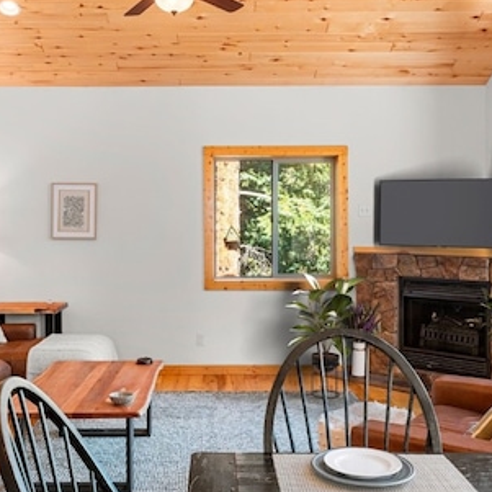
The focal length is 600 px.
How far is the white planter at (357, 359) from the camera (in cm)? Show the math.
Edge pixels: (359, 341), (357, 378)
Real size ≈ 33.0 cm
Size in pixels = sqrt((359 - 357)^2 + (378 - 341)^2) = 37 px
Distance from the camera = focal length * real size / size in pixels = 600 * 33.0 / 37 = 535.1 cm
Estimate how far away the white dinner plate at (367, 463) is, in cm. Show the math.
Edge pixels: (322, 462), (402, 466)
Real size ≈ 20.1 cm
Size in pixels = sqrt((402 - 322)^2 + (466 - 462)^2) = 80 px
Distance from the camera = focal length * real size / size in pixels = 600 * 20.1 / 80 = 150.8 cm
